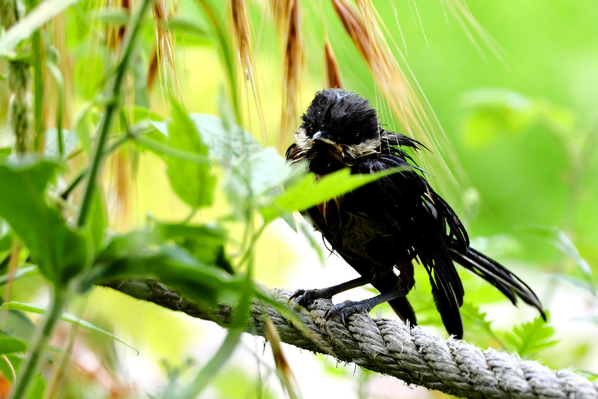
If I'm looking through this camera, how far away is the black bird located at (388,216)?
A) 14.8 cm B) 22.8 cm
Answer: B) 22.8 cm
